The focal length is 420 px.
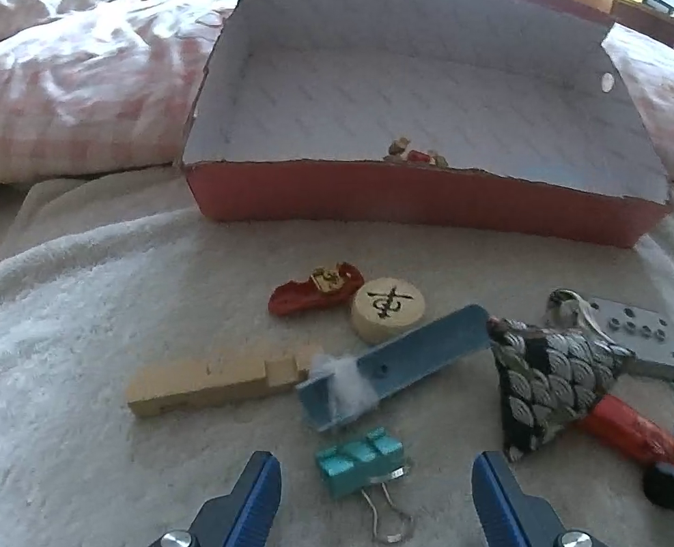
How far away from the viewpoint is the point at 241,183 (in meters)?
0.202

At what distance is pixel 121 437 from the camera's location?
13.4cm

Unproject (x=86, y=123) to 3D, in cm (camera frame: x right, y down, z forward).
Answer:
(-18.5, -11.9, 25.7)

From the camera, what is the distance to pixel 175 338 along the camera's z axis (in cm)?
17.0

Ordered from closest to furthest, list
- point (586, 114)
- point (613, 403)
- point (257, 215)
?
point (613, 403), point (257, 215), point (586, 114)

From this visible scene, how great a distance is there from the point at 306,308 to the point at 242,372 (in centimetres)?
4.3

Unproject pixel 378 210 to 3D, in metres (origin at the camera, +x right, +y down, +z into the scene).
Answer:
(0.022, -0.034, 0.221)

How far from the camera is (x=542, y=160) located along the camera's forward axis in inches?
10.29

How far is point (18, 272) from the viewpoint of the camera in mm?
203

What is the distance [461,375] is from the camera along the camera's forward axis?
157 millimetres

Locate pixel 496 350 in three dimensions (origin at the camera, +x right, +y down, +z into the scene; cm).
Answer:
(5.5, 2.6, 13.6)

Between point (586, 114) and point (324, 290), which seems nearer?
point (324, 290)

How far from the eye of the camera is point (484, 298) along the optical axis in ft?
0.622

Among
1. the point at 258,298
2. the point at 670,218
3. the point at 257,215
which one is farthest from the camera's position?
the point at 670,218

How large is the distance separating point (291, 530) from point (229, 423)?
0.046 meters

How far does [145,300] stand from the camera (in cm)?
18.8

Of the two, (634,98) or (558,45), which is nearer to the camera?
(558,45)

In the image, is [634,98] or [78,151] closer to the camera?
[78,151]

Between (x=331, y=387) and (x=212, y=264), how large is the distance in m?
0.104

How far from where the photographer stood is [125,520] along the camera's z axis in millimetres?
110

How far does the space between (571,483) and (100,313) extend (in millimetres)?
219

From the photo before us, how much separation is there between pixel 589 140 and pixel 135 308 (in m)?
0.334

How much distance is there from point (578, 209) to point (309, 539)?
0.690 feet
